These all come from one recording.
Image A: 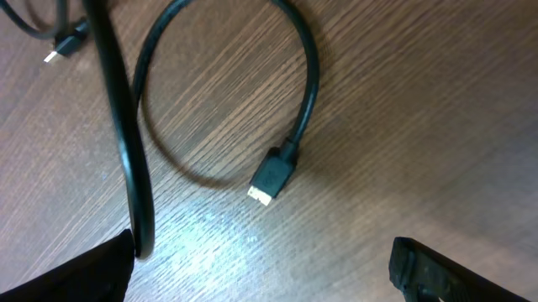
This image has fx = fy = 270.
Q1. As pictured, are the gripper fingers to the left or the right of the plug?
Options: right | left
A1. right

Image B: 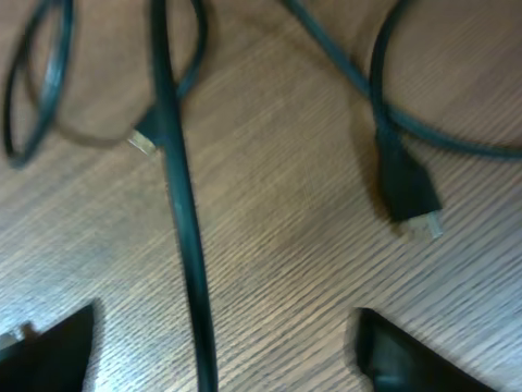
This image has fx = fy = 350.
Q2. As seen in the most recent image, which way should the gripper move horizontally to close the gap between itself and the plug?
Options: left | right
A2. right

